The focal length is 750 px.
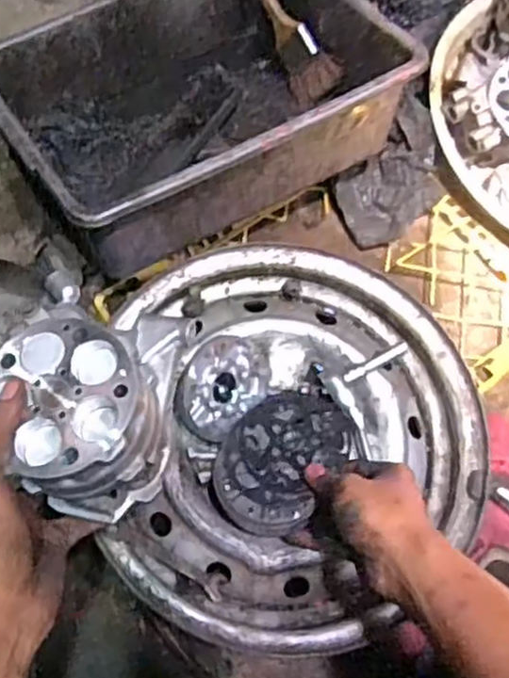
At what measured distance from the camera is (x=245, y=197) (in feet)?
2.48

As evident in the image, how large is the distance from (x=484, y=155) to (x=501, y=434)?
12.51 inches

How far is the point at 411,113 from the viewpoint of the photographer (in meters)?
0.88

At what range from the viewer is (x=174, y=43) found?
34.01 inches

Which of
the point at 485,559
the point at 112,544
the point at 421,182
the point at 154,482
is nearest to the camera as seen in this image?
the point at 154,482

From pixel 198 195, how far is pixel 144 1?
281 millimetres

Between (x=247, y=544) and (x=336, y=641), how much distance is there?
102mm

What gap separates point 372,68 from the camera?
81.4 cm

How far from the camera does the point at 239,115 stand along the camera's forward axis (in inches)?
33.69

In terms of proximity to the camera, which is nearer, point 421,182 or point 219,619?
point 219,619

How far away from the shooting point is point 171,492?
622 mm

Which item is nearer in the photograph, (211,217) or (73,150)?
(211,217)

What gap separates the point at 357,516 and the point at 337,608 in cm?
15.9

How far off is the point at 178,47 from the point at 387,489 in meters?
0.58

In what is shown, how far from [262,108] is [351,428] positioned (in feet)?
1.32

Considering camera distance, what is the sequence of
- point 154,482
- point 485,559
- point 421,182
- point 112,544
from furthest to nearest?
point 421,182
point 485,559
point 112,544
point 154,482

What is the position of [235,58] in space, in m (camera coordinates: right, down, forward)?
(-0.027, -0.340, 0.923)

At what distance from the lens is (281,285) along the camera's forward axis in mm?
729

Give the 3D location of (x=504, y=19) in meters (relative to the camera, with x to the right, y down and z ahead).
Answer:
(0.282, -0.368, 0.919)

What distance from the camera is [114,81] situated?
33.99 inches

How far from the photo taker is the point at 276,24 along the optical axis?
2.798 ft

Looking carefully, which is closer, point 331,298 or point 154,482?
point 154,482

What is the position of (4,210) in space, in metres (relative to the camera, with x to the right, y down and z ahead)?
(-0.291, -0.150, 0.843)
